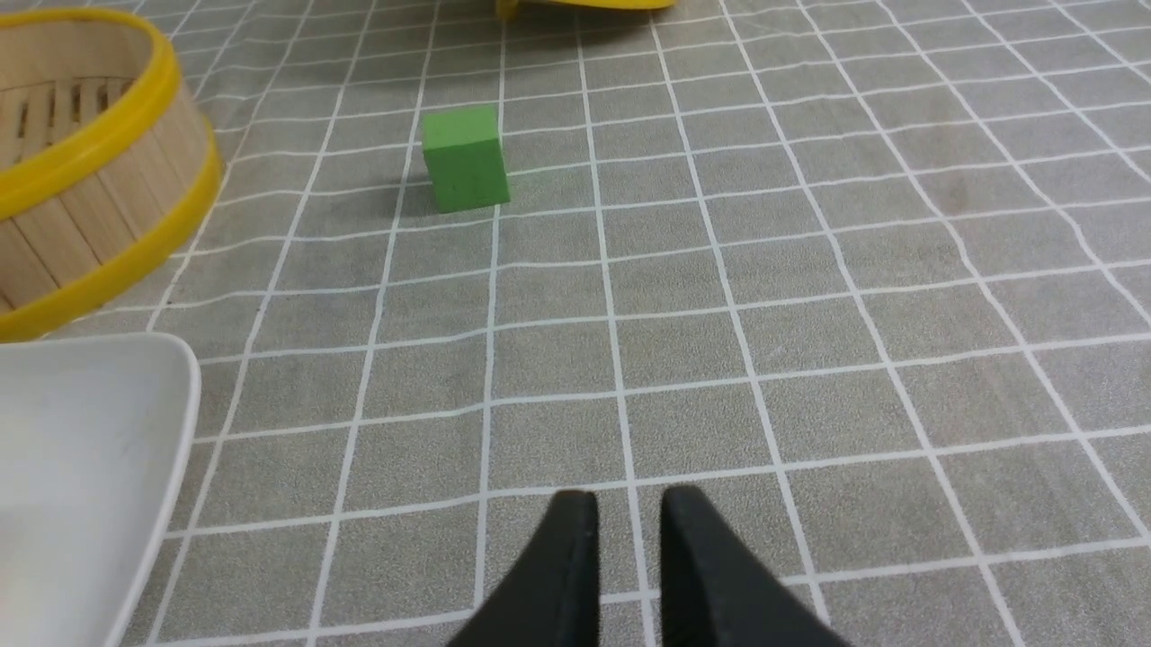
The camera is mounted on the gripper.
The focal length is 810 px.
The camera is twenty-two centimetres above the table.
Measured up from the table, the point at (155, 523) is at two centimetres.
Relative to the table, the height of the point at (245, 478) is zero centimetres.
